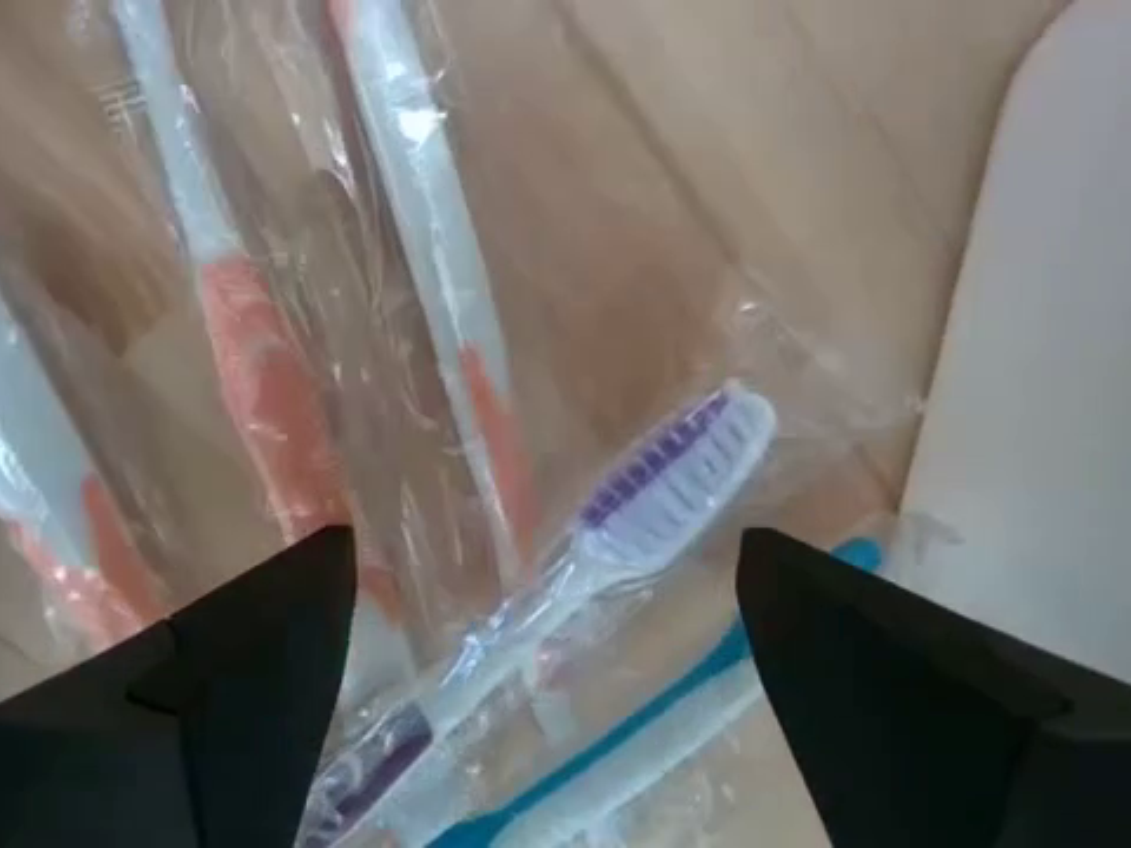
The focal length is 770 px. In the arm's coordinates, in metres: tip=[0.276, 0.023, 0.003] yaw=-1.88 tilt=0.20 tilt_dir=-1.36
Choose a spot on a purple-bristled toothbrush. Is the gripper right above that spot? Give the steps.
Purple-bristled toothbrush: pixel (651, 500)
Spot straight below the gripper: (528, 522)
Offset right in the picture ≈ 0.016 m
Offset up in the picture ≈ 0.007 m
Picture right, in the arm's axes = (cos(yaw), sin(yaw)) = (cos(-1.88), sin(-1.88)) = (-0.304, -0.953)
Picture up, in the arm's axes = (-sin(yaw), cos(yaw)) = (0.953, -0.304)
Move = offset right * picture right + offset up * picture up = 0.016 * (-0.304, -0.953) + 0.007 * (0.953, -0.304) = (0.002, -0.017) m
New position = tip + move = (0.276, 0.023) + (0.002, -0.017) = (0.278, 0.006) m
Length of the move = sqrt(0.002^2 + (-0.017)^2) = 0.017 m
Lined up (within 0.02 m)? 0.017 < 0.02, so yes
